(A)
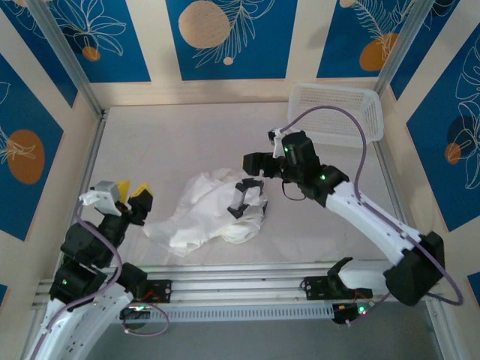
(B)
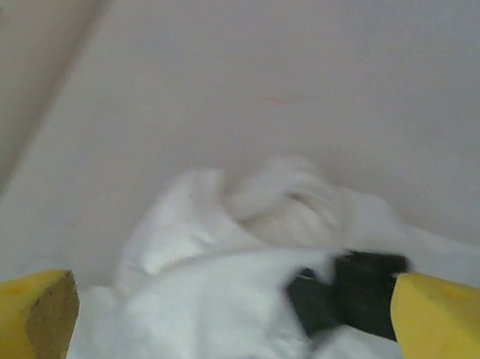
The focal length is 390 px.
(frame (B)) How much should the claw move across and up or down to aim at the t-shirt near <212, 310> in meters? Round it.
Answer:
0.02 m to the left and 0.16 m down
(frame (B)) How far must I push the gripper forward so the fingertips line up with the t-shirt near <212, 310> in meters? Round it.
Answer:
0.14 m
